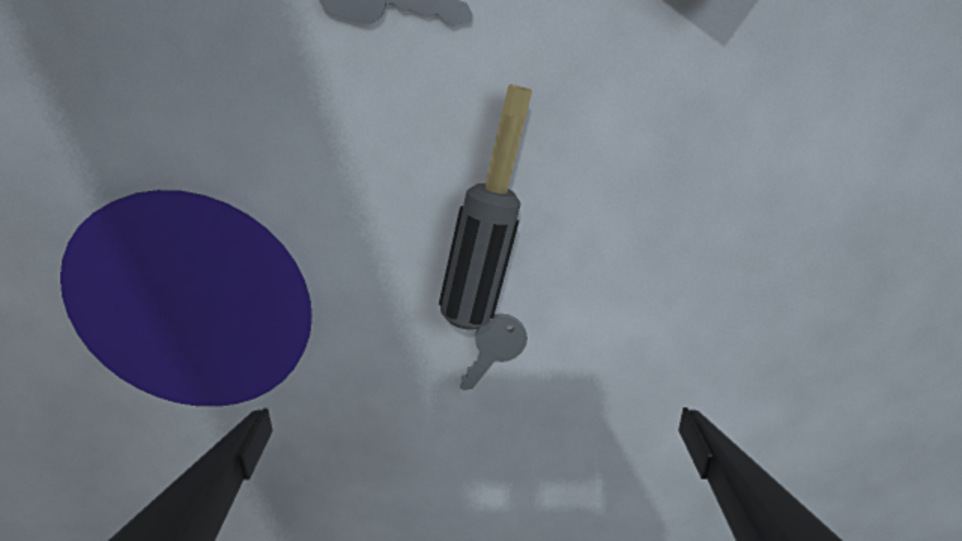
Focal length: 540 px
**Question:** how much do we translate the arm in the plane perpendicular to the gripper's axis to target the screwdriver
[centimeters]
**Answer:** Right 0.4 centimetres and up 0.7 centimetres.

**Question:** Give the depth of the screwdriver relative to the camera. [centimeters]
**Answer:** 20.1 centimetres.

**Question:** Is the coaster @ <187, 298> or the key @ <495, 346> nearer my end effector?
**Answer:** The key.

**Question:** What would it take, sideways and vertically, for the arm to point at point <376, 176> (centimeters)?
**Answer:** Left 3.9 centimetres and up 2.0 centimetres.

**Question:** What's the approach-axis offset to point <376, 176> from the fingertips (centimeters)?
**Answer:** 11.7 centimetres.

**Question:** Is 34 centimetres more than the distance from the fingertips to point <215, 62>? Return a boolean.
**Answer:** True

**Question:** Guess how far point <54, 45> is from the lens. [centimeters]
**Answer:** 19.3 centimetres.

